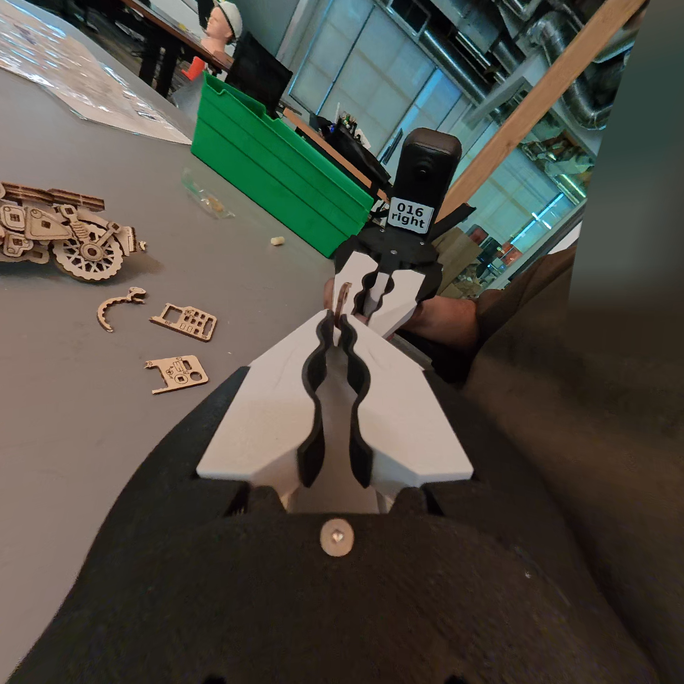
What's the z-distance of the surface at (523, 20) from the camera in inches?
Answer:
~115.2 in
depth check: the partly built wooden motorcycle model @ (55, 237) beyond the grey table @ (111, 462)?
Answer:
Yes
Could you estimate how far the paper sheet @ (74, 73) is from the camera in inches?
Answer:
~15.0 in
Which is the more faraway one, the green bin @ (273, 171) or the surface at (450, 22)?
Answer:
The surface at (450, 22)
